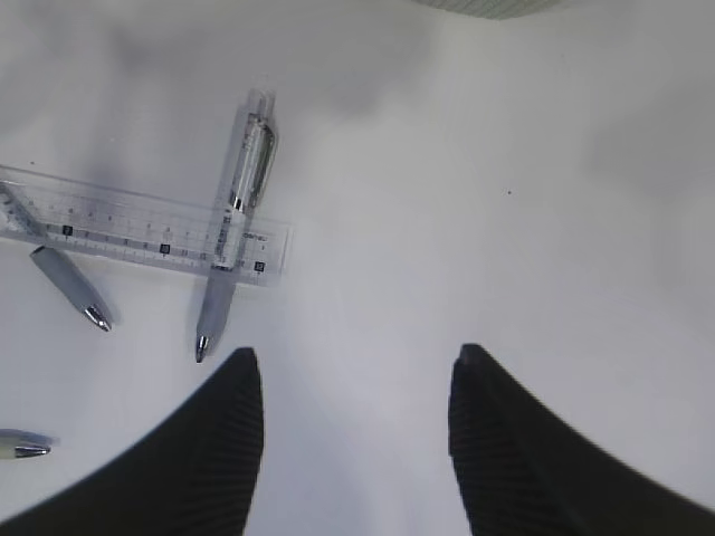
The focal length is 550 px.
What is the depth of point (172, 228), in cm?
29.4
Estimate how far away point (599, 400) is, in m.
0.326
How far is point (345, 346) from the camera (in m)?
0.315
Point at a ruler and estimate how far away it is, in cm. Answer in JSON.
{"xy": [115, 223], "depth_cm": 28.8}
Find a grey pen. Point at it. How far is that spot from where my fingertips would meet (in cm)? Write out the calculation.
Where the fingertips would meet: at (354, 362), depth ≈ 12.1 cm
Grey pen: at (254, 162), depth ≈ 29.2 cm
Forward = object depth − fingertip depth = 29.2 − 12.1 = 17.1 cm
Right of the fingertips ≈ -5.5 cm
Down from the fingertips ≈ -7.1 cm
Total distance = √(forward² + right² + down²) = √(17.1² + (-5.5)² + (-7.1)²) = 19.3 cm
